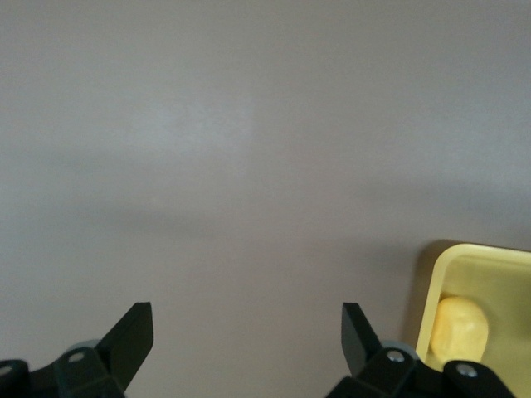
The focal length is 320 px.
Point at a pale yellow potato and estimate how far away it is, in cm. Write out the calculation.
Location: (460, 333)
Edge pixels: (433, 326), (487, 337)
Span in the image = √((487 − 433)² + (337 − 326)²) = 55 px
Actual span ≈ 6.6 cm
Depth = focal length × actual span / span in the image = 320 × 6.6 / 55 = 38.4 cm
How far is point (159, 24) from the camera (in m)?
0.449
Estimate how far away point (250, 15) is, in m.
0.427
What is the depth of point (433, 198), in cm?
41.7
